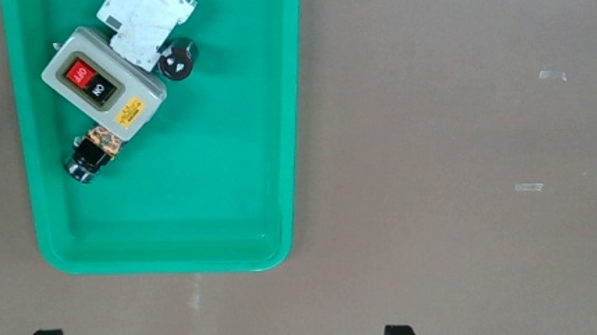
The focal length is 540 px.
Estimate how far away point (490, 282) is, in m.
0.636
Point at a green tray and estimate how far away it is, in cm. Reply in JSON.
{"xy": [196, 196], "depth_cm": 58.0}
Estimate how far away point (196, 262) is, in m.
0.580
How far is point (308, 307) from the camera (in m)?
0.638
